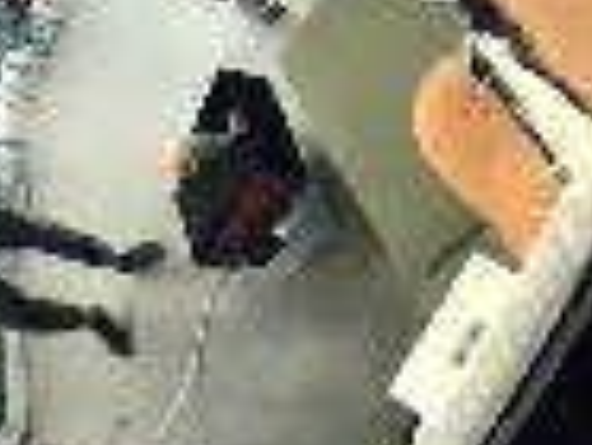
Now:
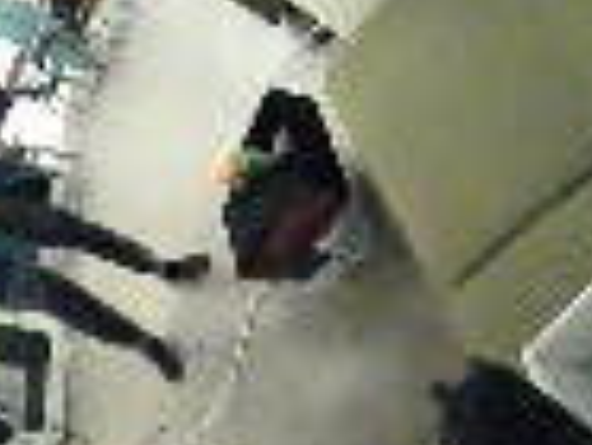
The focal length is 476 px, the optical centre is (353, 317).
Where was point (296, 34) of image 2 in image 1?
[247, 11]
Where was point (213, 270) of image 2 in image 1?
[167, 260]
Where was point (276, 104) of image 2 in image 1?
[229, 86]
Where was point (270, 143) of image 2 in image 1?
[223, 125]
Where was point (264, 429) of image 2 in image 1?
[227, 421]
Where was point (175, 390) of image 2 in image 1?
[133, 386]
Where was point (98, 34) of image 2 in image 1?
[42, 16]
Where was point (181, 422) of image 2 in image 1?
[142, 418]
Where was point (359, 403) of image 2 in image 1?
[322, 393]
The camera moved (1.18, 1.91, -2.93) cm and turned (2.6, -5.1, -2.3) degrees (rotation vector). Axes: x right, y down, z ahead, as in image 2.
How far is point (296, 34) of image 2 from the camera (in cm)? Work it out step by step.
Match in image 1: (247, 11)
Lens distortion: too large to triangulate
Estimated depth ≈ 204.3 cm
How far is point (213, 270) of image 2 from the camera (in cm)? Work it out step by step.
Match in image 1: (167, 260)
Lens distortion: too large to triangulate
Estimated depth ≈ 204.0 cm
